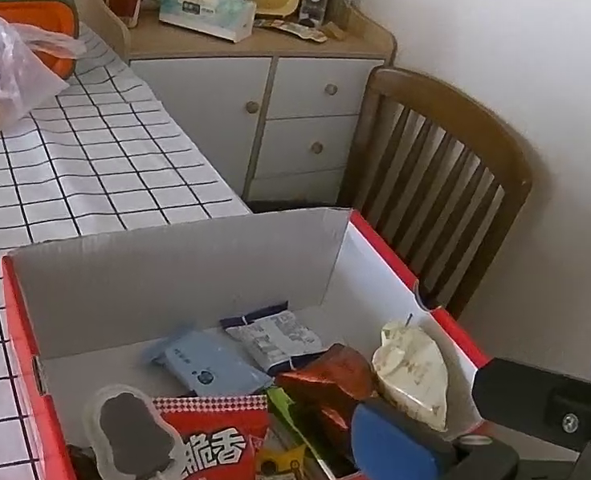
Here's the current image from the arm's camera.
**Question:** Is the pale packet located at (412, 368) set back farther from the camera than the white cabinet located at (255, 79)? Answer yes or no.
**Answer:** no

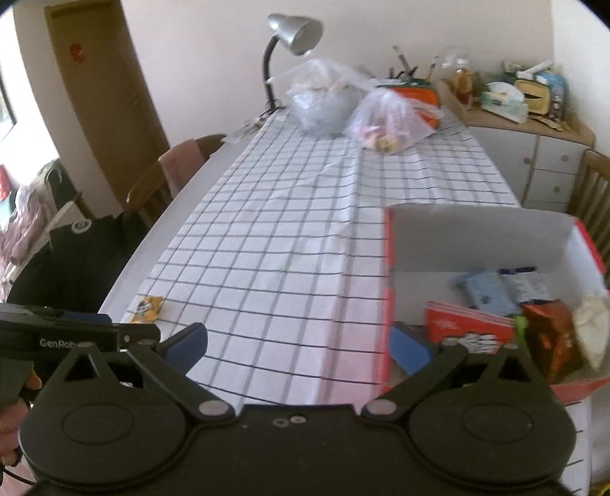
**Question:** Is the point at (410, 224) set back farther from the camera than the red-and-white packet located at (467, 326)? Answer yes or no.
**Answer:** yes

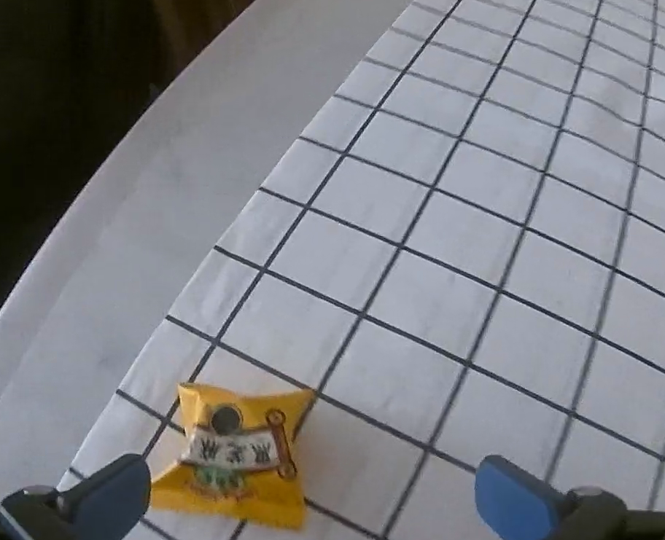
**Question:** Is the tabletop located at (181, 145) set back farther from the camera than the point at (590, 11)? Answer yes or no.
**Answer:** no

